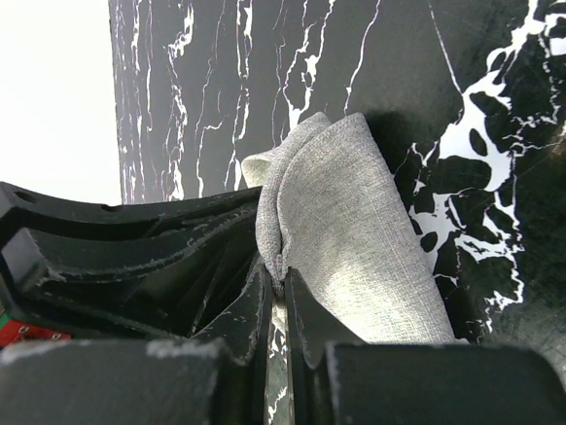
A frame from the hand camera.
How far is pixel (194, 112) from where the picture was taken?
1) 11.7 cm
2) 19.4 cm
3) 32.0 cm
3
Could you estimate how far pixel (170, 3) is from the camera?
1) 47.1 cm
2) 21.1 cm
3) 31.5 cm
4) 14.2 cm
3
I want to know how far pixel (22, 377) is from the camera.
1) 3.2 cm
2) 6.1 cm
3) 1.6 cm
1
